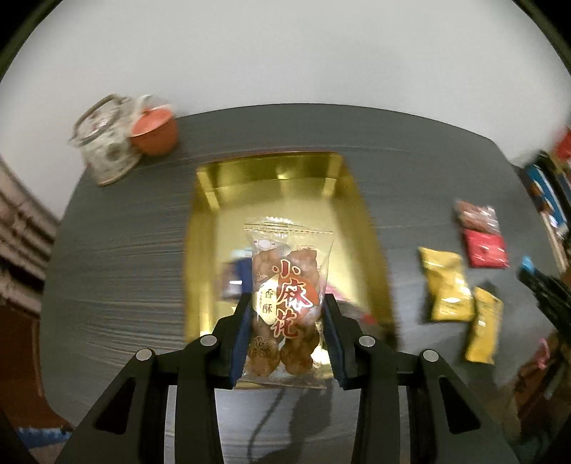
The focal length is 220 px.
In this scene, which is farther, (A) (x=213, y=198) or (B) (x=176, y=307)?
(A) (x=213, y=198)

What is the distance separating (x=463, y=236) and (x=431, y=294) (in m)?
0.130

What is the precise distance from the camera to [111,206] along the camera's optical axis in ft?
0.877

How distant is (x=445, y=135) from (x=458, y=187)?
7.22 inches

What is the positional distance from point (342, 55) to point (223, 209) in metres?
0.360

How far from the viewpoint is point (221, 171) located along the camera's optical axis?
0.251 meters

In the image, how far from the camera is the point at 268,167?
260 mm

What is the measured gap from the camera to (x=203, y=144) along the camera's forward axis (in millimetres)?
327

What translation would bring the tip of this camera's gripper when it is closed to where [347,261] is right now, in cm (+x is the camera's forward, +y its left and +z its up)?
(10.0, -6.8, 0.9)

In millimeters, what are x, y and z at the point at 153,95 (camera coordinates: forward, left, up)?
(312, 263, 287)

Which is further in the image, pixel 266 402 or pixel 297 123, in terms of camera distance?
pixel 297 123

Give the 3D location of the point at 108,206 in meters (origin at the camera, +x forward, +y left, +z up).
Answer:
(0.268, 0.286, 0.052)

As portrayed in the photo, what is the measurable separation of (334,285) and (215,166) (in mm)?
190

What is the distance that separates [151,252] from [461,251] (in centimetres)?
42.1

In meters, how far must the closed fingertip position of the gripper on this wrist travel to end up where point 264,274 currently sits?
0.027

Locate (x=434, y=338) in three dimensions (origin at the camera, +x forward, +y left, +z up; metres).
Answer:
(0.196, -0.178, -0.119)

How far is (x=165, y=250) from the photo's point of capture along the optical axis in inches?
9.21

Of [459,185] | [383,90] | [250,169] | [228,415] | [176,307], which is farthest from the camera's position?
[383,90]

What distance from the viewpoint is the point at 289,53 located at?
29.2 cm

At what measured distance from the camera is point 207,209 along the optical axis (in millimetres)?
248

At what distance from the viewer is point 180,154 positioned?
0.317 meters

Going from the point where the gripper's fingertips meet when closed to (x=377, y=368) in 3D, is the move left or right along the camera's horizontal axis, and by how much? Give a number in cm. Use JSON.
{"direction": "right", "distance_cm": 3.0}

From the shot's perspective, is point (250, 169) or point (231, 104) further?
point (231, 104)

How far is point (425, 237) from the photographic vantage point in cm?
25.2

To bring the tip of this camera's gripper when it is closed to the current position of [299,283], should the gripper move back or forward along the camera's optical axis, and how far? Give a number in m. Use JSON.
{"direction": "back", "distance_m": 0.020}

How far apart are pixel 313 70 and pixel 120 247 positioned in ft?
1.450

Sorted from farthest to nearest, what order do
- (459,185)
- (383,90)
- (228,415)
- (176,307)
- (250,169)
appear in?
(383,90) > (459,185) > (250,169) > (176,307) > (228,415)
